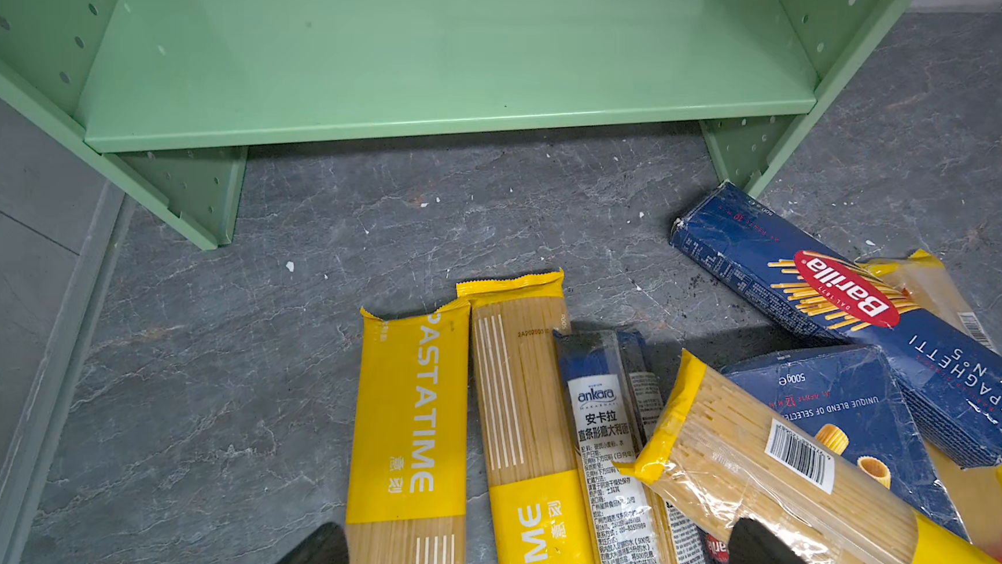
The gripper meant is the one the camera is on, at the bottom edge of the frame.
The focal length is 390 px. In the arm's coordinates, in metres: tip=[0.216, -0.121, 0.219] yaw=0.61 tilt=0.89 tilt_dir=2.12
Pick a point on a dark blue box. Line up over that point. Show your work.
Dark blue box: at (851, 406)
Where the gripper would land: (520, 527)
Gap right in the image ≈ 0.223 m
Gap up in the image ≈ 0.069 m
Image right, in the arm's axes = (cos(yaw), sin(yaw)) = (cos(0.61), sin(0.61)) = (0.820, 0.573)
Image up, in the arm's axes = (-sin(yaw), cos(yaw)) = (-0.573, 0.820)
Move = gap right × image right + gap up × image up = 0.223 × (0.820, 0.573) + 0.069 × (-0.573, 0.820) = (0.143, 0.184) m
New position = tip + move = (0.216, -0.121) + (0.143, 0.184) = (0.359, 0.063) m
Distance to move = √(0.143² + 0.184²) = 0.233 m
Already lined up (within 0.02 m)? 0.233 ≥ 0.02, so no
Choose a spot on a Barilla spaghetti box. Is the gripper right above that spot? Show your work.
Barilla spaghetti box: at (857, 308)
Where the gripper would land: (520, 527)
Gap right in the image ≈ 0.254 m
Gap up in the image ≈ 0.141 m
Image right, in the arm's axes = (cos(yaw), sin(yaw)) = (cos(0.61), sin(0.61)) = (0.820, 0.573)
Image up, in the arm's axes = (-sin(yaw), cos(yaw)) = (-0.573, 0.820)
Move = gap right × image right + gap up × image up = 0.254 × (0.820, 0.573) + 0.141 × (-0.573, 0.820) = (0.127, 0.261) m
New position = tip + move = (0.216, -0.121) + (0.127, 0.261) = (0.343, 0.140) m
Distance to move = √(0.127² + 0.261²) = 0.290 m
Lined up (within 0.02 m)? 0.290 ≥ 0.02, so no
